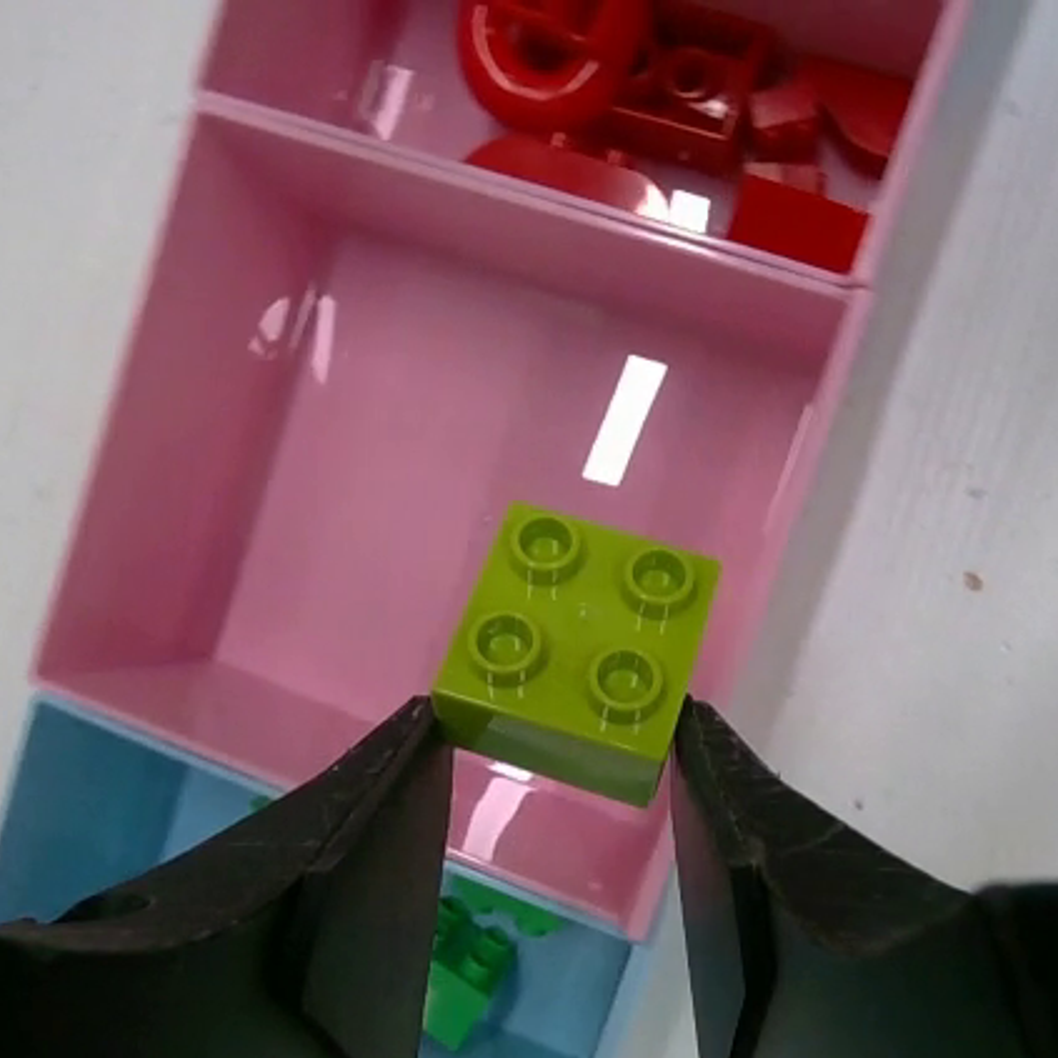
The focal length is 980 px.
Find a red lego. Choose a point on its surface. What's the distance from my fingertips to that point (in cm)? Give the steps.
Where the fingertips would meet: pixel (556, 720), depth ≈ 14.9 cm
Red lego: pixel (546, 68), depth ≈ 25.3 cm
Forward = object depth − fingertip depth = 25.3 − 14.9 = 10.4 cm
Right of the fingertips ≈ -0.7 cm
Down from the fingertips ≈ -15.8 cm
Distance = √(forward² + right² + down²) = √(10.4² + (-0.7)² + (-15.8)²) = 18.9 cm
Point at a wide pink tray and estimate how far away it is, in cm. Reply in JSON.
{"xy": [396, 338], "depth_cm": 29.3}
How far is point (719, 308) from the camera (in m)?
0.247
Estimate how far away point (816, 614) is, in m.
0.278
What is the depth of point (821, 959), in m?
0.050
